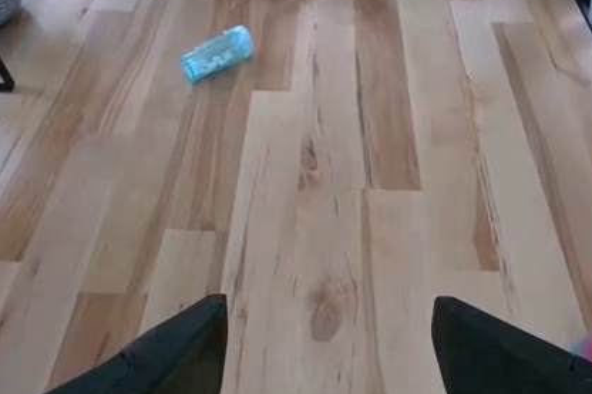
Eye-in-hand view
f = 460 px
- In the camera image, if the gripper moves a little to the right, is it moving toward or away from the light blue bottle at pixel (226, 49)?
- Away from.
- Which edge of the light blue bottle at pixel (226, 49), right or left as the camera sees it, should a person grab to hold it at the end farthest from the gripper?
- Left.
